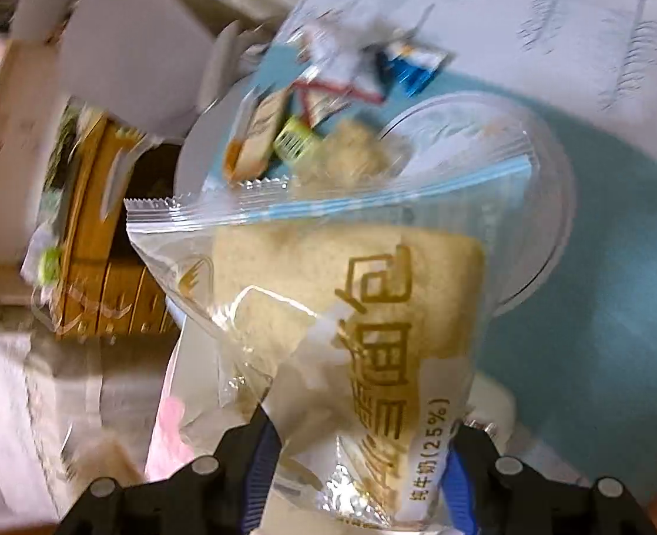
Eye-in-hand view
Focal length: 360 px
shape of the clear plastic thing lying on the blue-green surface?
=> It's round.
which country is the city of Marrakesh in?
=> Marrakesh is in Morocco.
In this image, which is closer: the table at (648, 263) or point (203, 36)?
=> The table at (648, 263)
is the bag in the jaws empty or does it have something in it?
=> It has something in it.
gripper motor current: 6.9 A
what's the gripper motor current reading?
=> 6.9 A
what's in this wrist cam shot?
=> A gripper is holding a clear printed food bag over a blue-green tabletop with small snack packets and a round clear item, with wooden furniture in a cluttered room behind.
